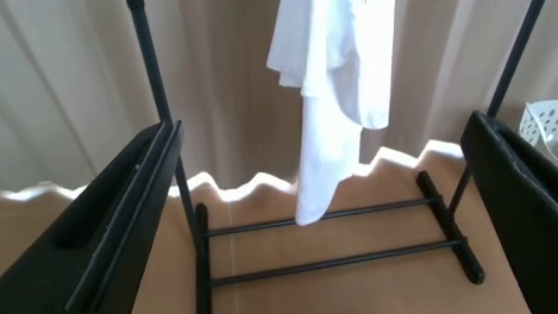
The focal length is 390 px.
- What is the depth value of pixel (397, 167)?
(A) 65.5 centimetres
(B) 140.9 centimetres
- (B)
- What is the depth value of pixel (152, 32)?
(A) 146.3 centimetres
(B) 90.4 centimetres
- (B)
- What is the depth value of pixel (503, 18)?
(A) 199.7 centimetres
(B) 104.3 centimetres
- (B)
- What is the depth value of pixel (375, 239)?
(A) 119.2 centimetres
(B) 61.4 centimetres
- (A)
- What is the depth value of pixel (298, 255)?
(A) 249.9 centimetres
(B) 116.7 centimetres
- (B)
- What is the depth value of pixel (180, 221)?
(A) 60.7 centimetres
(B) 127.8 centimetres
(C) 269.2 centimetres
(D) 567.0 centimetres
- (B)
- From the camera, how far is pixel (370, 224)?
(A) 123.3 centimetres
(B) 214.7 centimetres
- (A)
